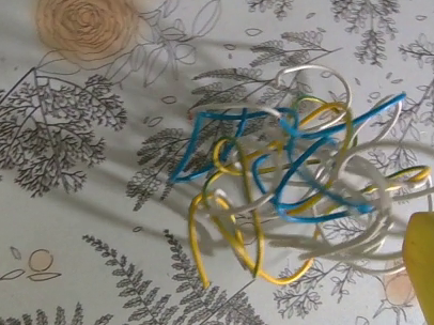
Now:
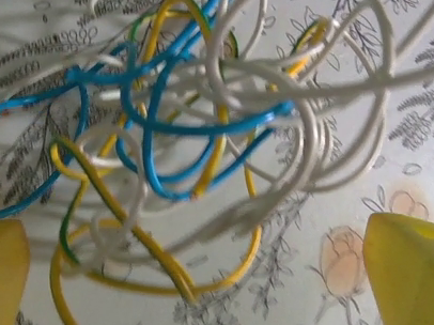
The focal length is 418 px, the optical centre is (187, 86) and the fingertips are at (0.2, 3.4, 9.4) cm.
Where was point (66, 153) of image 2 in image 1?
[230, 148]
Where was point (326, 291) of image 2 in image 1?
[384, 297]
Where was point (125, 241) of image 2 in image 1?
[242, 214]
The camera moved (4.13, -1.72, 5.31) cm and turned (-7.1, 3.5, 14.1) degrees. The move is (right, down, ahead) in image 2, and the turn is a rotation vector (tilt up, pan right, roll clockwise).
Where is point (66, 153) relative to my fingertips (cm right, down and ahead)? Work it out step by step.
Match in image 1: (230, 148)
Lens distortion: small
Without the rotation = (230, 148) rotated by (7.1, -3.5, -14.1) degrees = (212, 87)
Parallax in x = 212 − 66 = 146 px
Pixels from centre = 212 − 187 = 25 px
Depth = (focal length × move right − pixels from centre × move ahead) ÷ parallax = (418 × 4.13 − 25 × 5.31) ÷ 146 = (1726.34 − 132.75) ÷ 146 = 1593.59 ÷ 146 = 10.9 cm
Right of the camera = (x − centre x) × depth ÷ focal length = (66 − 187) × 10.9 ÷ 418 = -3.2 cm
Down from the camera = (y − centre y) × depth ÷ focal length = (153 − 86) × 10.9 ÷ 418 = 1.7 cm
From the fingertips = (right, down, depth) − fingertips = (-3.2, 1.7, 10.9) − (0.2, 3.4, 9.4) = (-3.4, -1.7, 1.5) cm
Between the fingers? no
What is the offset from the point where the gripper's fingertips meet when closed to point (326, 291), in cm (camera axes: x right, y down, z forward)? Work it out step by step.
Match in image 1: (384, 297)
Lens distortion: small
Without the rotation = (384, 297) rotated by (7.1, -3.5, -14.1) degrees = (382, 185)
Parallax in y = 185 − 291 = -106 px
Pixels from centre = 185 − 86 = 99 px
Depth = (focal length × move down − pixels from centre × move ahead) ÷ parallax = (418 × (-1.72) − 99 × 5.31) ÷ (-106) = (-718.96 − 525.69) ÷ (-106) = -1244.65 ÷ (-106) = 11.7 cm
Right of the camera = (x − centre x) × depth ÷ focal length = (326 − 187) × 11.7 ÷ 418 = 3.9 cm
Down from the camera = (y − centre y) × depth ÷ focal length = (291 − 86) × 11.7 ÷ 418 = 5.7 cm
From the fingertips = (right, down, depth) − fingertips = (3.9, 5.7, 11.7) − (0.2, 3.4, 9.4) = (3.7, 2.3, 2.3) cm
Between the fingers? no
